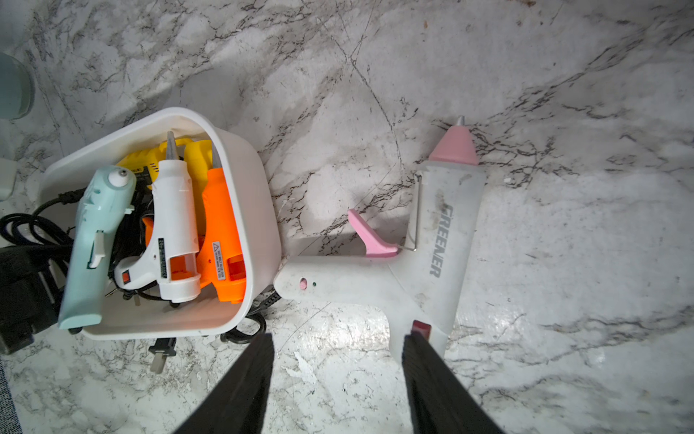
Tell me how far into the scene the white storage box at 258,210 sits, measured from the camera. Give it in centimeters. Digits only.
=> 19.4
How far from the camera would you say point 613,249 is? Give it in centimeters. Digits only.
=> 15.9
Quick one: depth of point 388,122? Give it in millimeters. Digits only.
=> 194
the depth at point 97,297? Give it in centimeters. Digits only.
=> 20.0
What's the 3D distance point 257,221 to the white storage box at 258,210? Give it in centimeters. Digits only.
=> 1.0
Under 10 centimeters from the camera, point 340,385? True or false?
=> false
